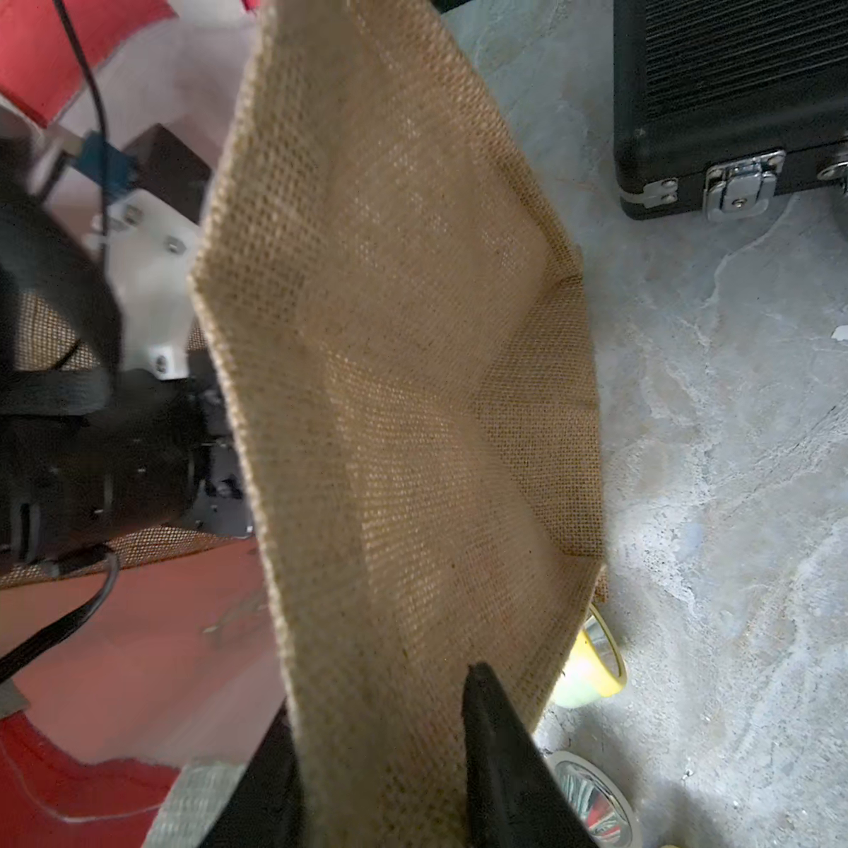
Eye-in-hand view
* **fingers to the black case at 777,80 forward along the tool axis:** 6.8 inches
* **lateral move to align with the black case at 777,80:** 6.3 inches to the right
* **gripper-frame vertical shift to the black case at 777,80:** 4.6 inches up
